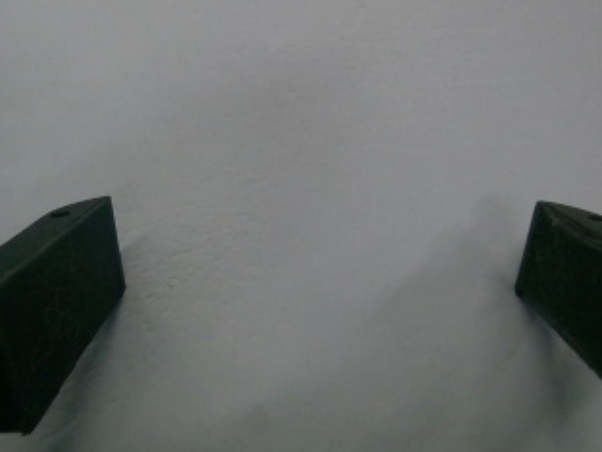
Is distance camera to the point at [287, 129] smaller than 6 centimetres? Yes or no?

no

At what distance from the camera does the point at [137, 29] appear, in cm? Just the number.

13

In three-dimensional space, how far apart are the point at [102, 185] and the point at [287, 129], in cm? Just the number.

5

